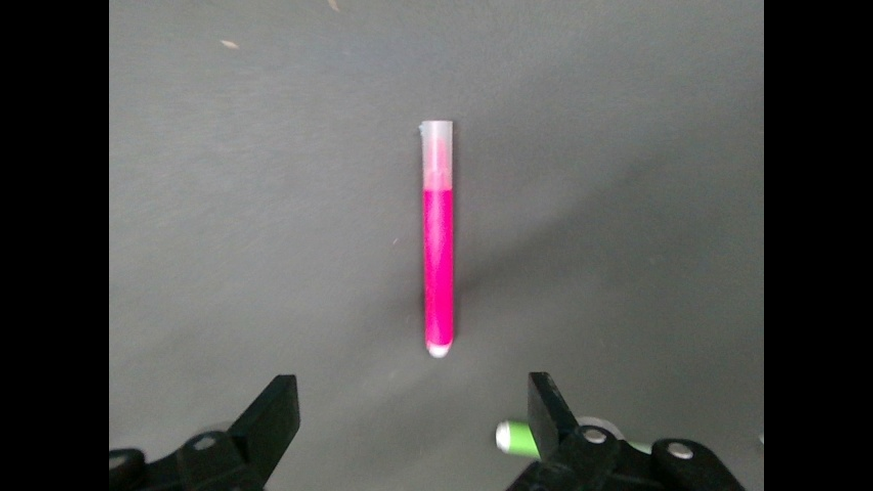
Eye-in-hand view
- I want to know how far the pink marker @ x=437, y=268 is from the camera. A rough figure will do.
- 22 cm
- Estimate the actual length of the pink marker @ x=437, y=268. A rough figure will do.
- 14 cm
